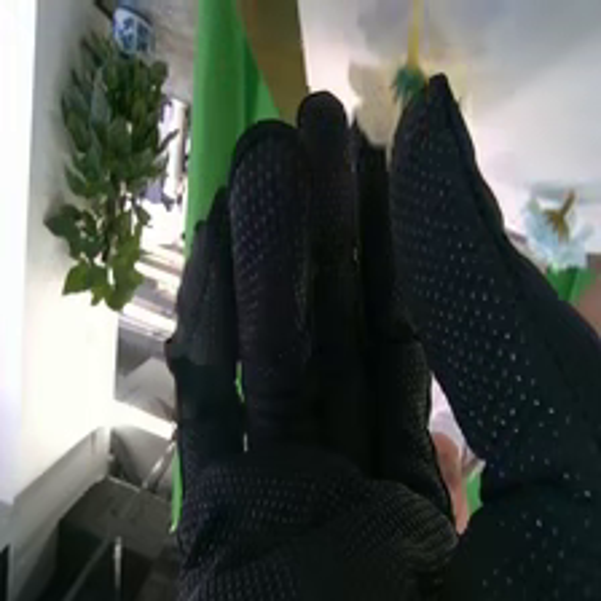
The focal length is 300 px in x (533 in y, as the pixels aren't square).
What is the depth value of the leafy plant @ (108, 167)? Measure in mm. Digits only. 2111
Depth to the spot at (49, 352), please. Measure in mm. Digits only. 2140
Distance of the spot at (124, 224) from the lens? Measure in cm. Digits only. 227.6
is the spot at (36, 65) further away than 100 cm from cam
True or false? true
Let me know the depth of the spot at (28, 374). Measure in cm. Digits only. 202.1
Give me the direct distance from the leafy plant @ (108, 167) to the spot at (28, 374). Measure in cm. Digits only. 94.3
